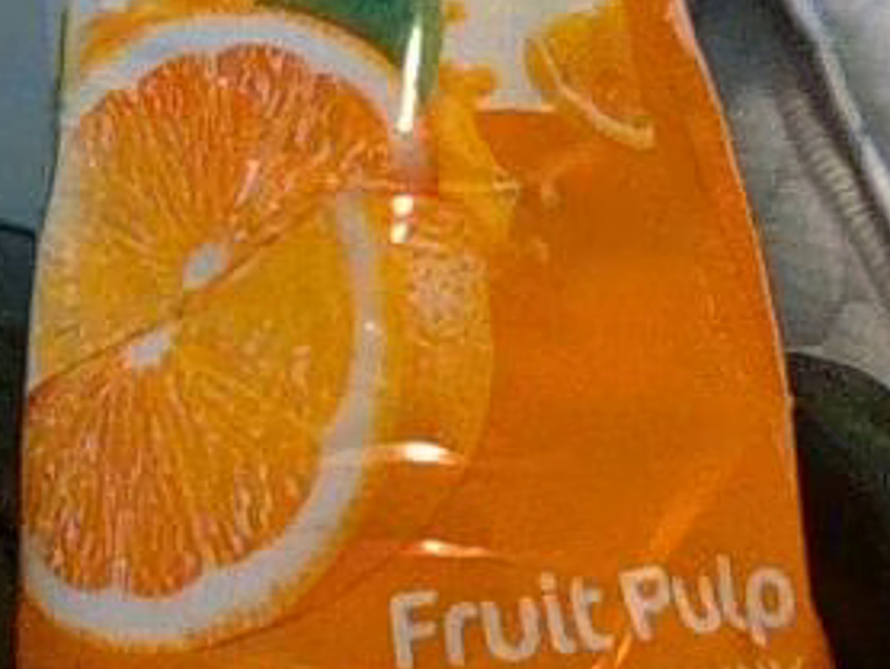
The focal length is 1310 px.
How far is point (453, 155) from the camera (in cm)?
6.9
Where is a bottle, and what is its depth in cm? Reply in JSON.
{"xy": [382, 299], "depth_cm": 6.6}
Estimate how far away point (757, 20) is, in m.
0.55
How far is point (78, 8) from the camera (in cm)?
8.1
